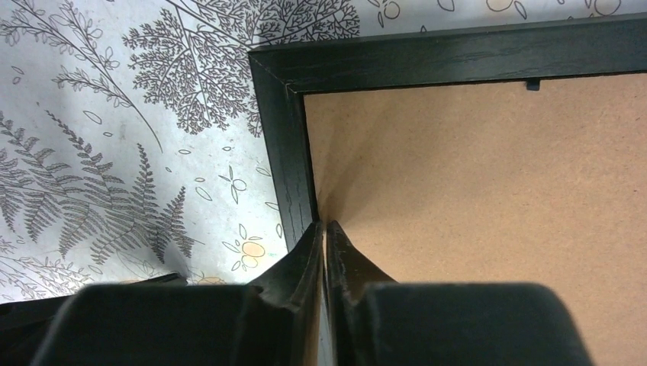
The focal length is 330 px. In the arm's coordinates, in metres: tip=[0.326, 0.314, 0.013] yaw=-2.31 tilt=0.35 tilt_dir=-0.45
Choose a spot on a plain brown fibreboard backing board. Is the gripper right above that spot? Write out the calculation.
Plain brown fibreboard backing board: at (481, 177)
Going straight down, the gripper lands at: (327, 214)
Offset right in the image ≈ 0.065 m
Offset up in the image ≈ 0.025 m
Image right, in the arm's axes = (cos(yaw), sin(yaw)) = (cos(-2.31), sin(-2.31)) = (-0.674, -0.739)
Image up, in the arm's axes = (-sin(yaw), cos(yaw)) = (0.739, -0.674)
Move = offset right · image right + offset up · image up = 0.065 · (-0.674, -0.739) + 0.025 · (0.739, -0.674) = (-0.025, -0.065) m
Goal = tip + move = (0.326, 0.314) + (-0.025, -0.065) = (0.301, 0.249) m
Length of the move = √((-0.025)² + (-0.065)²) = 0.070 m
Lined up (within 0.02 m)? 0.070 ≥ 0.02, so no
